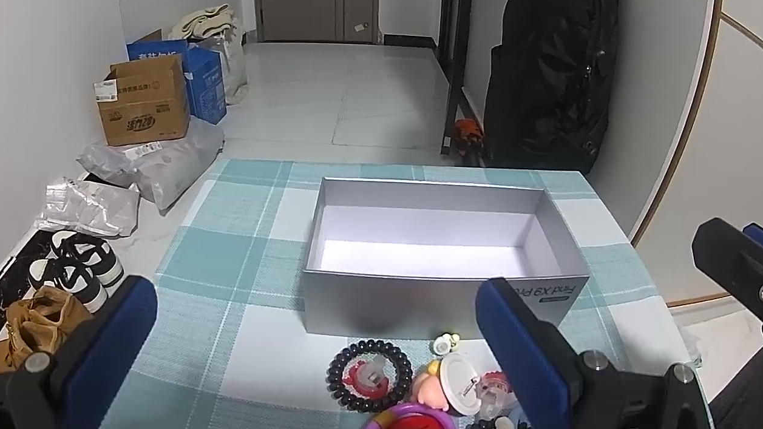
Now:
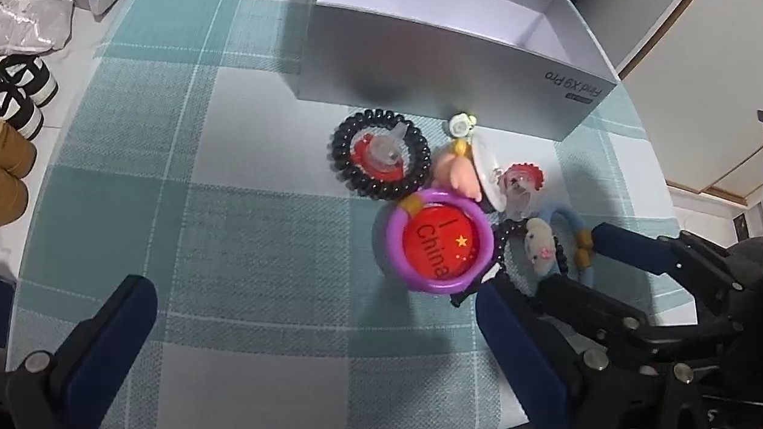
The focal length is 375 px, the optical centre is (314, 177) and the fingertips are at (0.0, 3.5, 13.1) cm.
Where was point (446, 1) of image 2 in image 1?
[439, 228]
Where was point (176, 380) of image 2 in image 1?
out of view
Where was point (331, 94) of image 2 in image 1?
[334, 328]
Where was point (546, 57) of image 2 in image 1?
[513, 278]
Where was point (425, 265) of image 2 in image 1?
out of view
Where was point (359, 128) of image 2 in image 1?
[352, 356]
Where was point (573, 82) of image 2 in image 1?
[543, 289]
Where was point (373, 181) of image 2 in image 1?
[358, 399]
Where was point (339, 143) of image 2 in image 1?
[334, 370]
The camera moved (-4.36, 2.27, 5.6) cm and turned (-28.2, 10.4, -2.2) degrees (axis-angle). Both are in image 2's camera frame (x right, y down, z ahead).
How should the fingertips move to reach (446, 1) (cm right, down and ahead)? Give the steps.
Match in image 1: (439, 228)
Lens distortion: too large to triangulate
Depth by eye ≈ 23.5 cm
Right of the camera ≈ 9.4 cm
Down from the camera ≈ -12.6 cm
From the fingertips = (right, down, depth) - fingertips = (9.4, -12.6, 23.5) - (0.0, 3.5, 13.1) = (9.4, -16.1, 10.4) cm
Would the fingertips close on that exact spot? no
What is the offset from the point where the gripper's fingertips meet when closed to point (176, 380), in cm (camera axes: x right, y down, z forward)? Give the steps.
Match in image 1: out of view, so can't triangulate
Depth by eye ≈ 12.4 cm
Right of the camera ≈ -5.4 cm
Down from the camera ≈ 8.0 cm
From the fingertips = (right, down, depth) - fingertips = (-5.4, 8.0, 12.4) - (0.0, 3.5, 13.1) = (-5.4, 4.5, -0.7) cm
Would the fingertips close on that exact spot? no
